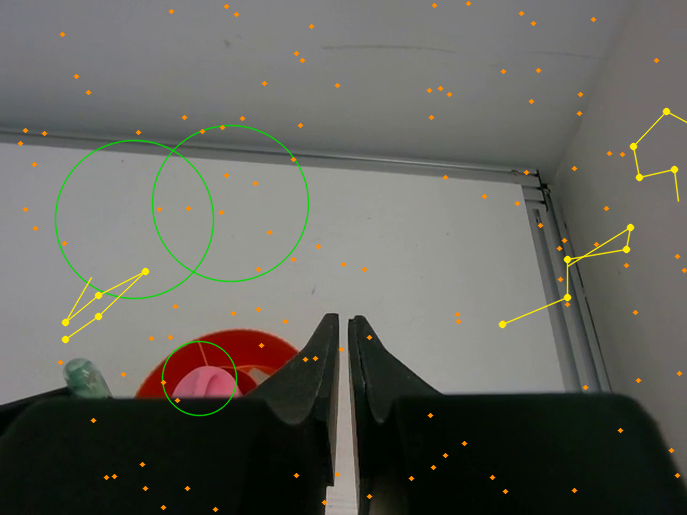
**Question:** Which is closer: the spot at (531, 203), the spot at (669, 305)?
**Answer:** spot at (669, 305)

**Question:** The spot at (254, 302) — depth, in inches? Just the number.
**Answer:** 18.9

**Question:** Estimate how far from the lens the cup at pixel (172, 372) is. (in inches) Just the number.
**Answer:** 13.5

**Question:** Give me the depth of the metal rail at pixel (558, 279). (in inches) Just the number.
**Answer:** 20.7

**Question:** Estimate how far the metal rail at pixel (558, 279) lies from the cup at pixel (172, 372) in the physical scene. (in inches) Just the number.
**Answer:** 17.8

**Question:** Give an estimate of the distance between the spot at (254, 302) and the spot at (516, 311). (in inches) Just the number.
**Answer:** 11.8

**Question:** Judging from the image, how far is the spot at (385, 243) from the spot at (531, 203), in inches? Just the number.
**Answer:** 9.2

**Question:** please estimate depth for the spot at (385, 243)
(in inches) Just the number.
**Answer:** 21.1

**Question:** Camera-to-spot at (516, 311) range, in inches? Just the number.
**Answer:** 18.9

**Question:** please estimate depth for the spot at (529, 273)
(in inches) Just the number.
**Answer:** 20.2

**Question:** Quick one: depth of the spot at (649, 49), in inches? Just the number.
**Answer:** 17.5

